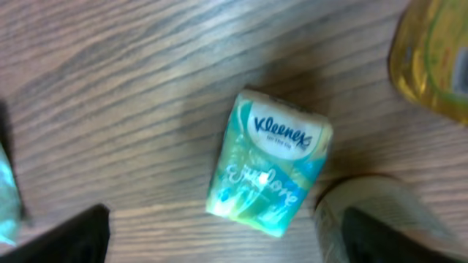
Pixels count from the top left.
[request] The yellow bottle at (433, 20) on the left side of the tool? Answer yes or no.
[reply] no
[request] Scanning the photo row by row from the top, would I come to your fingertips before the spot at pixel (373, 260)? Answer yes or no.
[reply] yes
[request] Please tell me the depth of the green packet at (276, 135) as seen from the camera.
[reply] approx. 11.9cm
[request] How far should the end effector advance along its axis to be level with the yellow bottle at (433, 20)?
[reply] approx. 3.7cm
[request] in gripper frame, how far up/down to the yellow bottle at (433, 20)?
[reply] up 7.2cm
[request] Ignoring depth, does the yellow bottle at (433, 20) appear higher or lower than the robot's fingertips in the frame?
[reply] higher
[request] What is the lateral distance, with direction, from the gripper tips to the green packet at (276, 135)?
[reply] right 2.2cm
